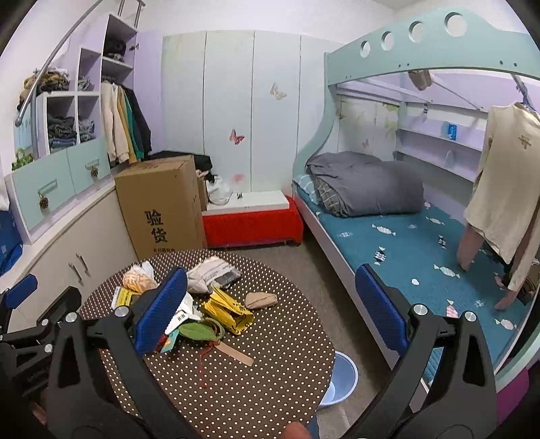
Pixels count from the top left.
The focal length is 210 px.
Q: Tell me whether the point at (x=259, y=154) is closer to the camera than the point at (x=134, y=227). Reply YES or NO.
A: NO
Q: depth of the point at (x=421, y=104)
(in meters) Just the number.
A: 1.44
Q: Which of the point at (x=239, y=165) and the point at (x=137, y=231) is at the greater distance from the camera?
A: point at (x=239, y=165)
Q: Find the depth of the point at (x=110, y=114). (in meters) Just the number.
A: 0.89
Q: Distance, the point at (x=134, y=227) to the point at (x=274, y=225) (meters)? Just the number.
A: 1.03
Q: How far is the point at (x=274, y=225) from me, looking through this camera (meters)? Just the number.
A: 1.63
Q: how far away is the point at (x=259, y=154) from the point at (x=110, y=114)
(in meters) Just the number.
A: 1.23
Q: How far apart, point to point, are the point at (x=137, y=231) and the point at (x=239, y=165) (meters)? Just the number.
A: 1.01
